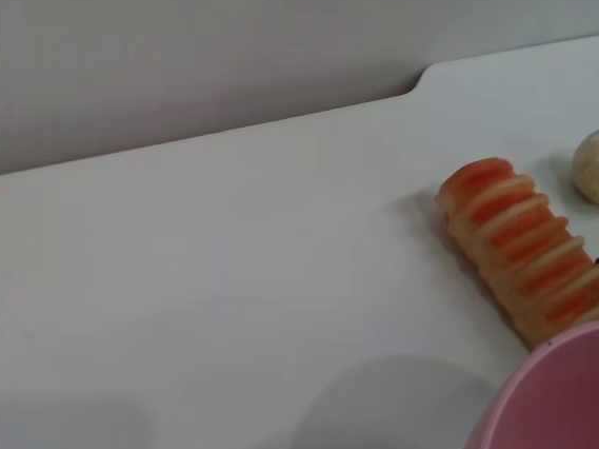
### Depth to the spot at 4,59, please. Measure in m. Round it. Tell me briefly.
About 0.29m.

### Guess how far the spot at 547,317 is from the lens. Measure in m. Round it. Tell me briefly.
0.32m or so.

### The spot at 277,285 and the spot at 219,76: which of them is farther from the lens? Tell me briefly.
Probably the spot at 219,76.

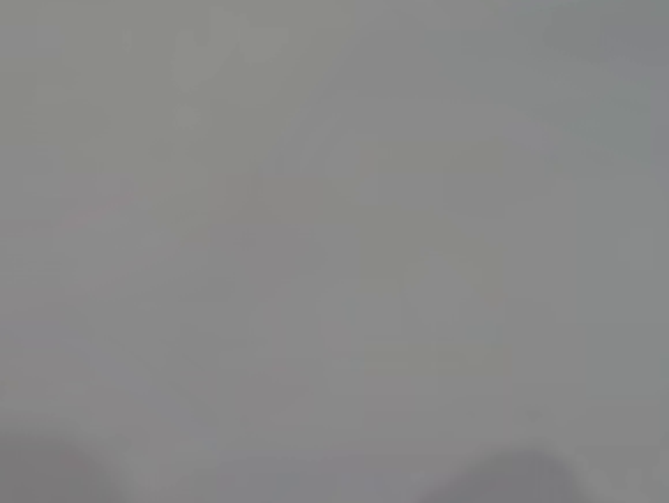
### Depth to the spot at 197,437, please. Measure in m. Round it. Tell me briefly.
About 0.25m.

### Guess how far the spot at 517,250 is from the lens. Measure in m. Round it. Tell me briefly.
0.30m or so.

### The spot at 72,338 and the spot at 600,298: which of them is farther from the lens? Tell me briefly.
Probably the spot at 600,298.

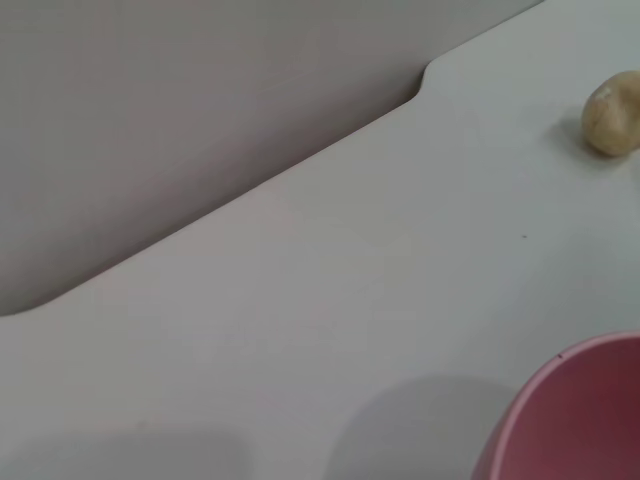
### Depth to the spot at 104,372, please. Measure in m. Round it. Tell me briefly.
About 0.30m.

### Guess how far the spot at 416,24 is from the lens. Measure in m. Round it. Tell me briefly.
0.46m or so.

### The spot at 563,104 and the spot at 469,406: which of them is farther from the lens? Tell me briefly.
Probably the spot at 563,104.

